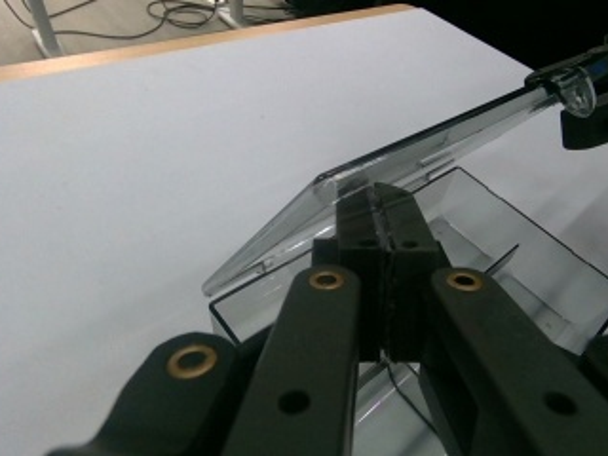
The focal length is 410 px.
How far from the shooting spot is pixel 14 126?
0.311 metres

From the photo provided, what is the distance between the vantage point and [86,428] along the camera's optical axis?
0.186 metres

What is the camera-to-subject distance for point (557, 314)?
244 millimetres

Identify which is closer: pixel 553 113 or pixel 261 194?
pixel 261 194

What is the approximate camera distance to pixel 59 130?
0.313m

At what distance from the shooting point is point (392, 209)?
9.8 centimetres

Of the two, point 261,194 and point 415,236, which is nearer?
point 415,236

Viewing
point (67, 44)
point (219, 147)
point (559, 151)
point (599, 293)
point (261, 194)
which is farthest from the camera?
point (67, 44)

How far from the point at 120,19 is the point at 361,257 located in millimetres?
1986

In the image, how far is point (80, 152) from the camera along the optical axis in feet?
0.984

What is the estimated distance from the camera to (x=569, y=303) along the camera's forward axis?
235mm

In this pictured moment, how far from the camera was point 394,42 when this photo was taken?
484 millimetres

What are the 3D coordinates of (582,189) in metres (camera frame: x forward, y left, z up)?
(0.337, -0.243, 0.034)

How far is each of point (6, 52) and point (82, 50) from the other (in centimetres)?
22.4

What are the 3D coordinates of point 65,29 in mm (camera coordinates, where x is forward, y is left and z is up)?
(1615, 878, 737)

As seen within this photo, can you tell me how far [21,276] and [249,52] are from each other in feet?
0.974

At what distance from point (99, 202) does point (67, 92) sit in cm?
13.1

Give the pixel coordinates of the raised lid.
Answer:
(417, 158)
